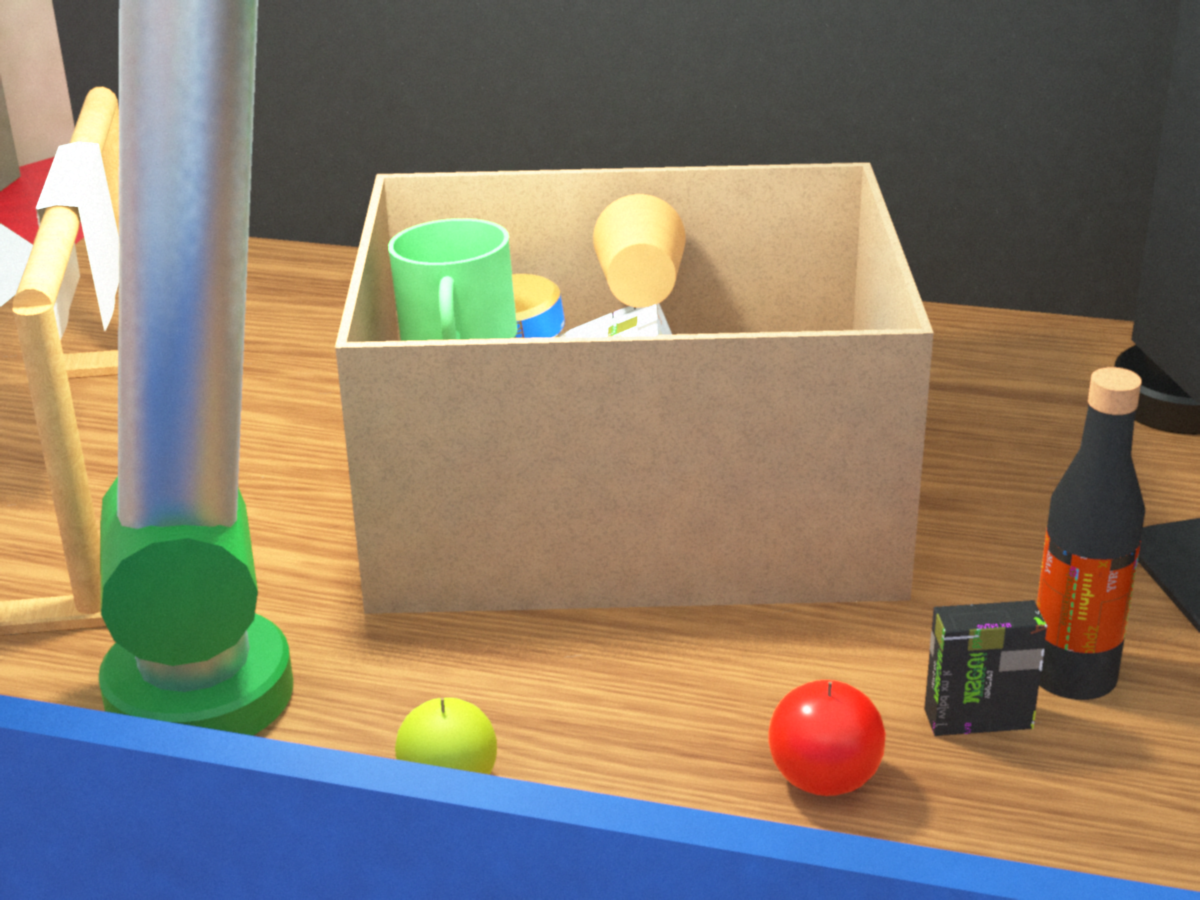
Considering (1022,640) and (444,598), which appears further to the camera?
(444,598)

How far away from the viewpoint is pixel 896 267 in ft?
4.28

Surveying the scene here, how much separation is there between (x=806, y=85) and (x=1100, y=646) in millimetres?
671

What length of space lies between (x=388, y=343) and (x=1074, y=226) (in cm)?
74.6

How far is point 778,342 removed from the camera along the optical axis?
120.4 cm

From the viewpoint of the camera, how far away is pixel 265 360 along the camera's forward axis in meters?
1.66

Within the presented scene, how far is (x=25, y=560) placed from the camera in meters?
1.38

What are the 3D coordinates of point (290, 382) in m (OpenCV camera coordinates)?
(-0.279, -0.061, 1.618)

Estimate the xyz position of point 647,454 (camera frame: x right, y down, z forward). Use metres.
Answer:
(0.033, 0.003, 1.248)

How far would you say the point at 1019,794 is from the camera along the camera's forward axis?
113.6 centimetres

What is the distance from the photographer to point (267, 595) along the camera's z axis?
1.34 m

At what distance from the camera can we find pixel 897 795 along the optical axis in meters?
1.14

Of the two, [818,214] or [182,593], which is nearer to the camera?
[182,593]

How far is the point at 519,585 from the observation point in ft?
4.28

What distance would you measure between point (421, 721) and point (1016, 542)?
0.51 meters

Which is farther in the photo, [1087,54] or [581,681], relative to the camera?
[1087,54]

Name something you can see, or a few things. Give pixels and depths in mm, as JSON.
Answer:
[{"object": "mug", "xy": [453, 287], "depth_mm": 1307}, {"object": "box", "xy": [984, 667], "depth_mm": 1158}]

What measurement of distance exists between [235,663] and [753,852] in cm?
58.1
